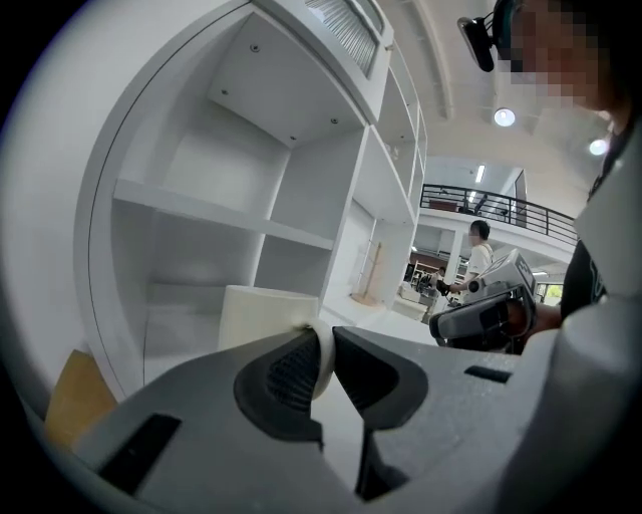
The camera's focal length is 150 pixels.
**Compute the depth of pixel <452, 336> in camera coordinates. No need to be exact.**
Approximately 0.11 meters

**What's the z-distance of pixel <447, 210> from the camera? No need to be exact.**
Approximately 3.67 meters

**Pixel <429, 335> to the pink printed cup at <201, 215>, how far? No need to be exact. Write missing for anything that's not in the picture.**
missing

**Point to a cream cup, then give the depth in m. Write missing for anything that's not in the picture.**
<263, 313>, 0.10 meters

